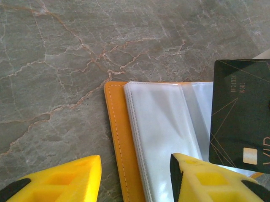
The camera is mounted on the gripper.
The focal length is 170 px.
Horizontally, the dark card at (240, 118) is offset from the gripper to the right.
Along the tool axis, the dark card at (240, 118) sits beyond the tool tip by 3.9 cm.
